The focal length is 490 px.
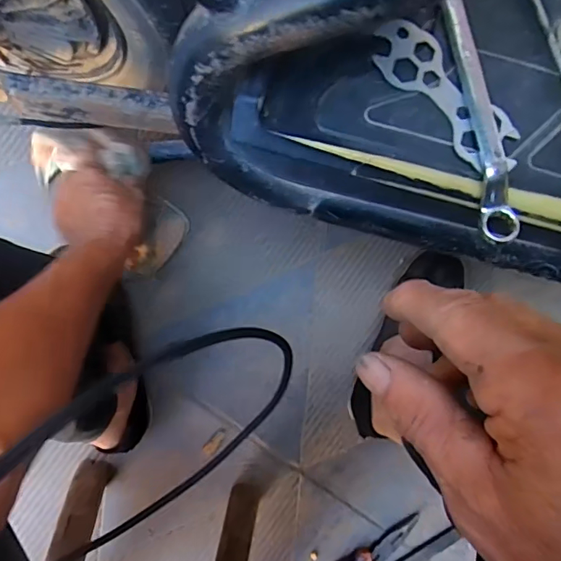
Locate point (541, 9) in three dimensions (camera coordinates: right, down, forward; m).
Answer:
(0.181, -0.188, 0.341)

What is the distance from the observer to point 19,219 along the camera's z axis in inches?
24.05

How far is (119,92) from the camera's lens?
409mm

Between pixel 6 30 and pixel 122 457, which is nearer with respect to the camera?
pixel 6 30

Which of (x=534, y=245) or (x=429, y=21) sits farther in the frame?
(x=534, y=245)

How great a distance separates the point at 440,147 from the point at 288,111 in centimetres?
10.4

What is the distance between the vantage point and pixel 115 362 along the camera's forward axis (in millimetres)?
559

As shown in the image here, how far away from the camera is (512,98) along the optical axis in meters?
0.347

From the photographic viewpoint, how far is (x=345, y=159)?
12.81 inches

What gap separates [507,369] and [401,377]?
0.133 feet

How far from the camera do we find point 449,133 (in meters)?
0.329

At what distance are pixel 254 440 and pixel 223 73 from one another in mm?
500

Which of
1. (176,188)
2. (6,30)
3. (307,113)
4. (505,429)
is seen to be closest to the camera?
(505,429)

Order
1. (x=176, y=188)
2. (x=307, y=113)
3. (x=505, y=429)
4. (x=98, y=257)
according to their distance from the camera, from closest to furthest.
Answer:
(x=505, y=429)
(x=307, y=113)
(x=98, y=257)
(x=176, y=188)

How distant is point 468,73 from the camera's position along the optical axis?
0.334m

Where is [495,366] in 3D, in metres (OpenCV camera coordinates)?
(0.062, 0.025, 0.141)

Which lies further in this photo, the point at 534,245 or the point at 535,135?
the point at 534,245

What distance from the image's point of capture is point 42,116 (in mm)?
427

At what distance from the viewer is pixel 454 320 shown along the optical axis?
156 millimetres

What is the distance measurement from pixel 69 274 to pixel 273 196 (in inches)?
6.27

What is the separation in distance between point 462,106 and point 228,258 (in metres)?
0.365

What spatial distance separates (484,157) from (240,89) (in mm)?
166

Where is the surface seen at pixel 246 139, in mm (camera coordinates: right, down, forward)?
(-22, -92, 320)
